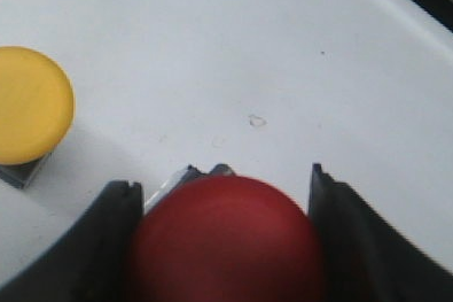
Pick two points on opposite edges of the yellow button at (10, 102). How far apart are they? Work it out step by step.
Real size ≈ 3.7 cm
Opposite edges: (10, 47), (10, 163)
Size in the image = 163 - 47 = 116 px
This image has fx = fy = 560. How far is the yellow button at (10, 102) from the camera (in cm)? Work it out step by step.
Distance = focal length · real size / size in the image = 560 · 3.7 / 116 = 17.9 cm
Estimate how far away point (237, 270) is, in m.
0.10
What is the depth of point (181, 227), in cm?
10.5
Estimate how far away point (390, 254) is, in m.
0.08
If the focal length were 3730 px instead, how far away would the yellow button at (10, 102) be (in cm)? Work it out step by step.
Distance = focal length · real size / size in the image = 3730 · 3.7 / 116 = 119.0 cm
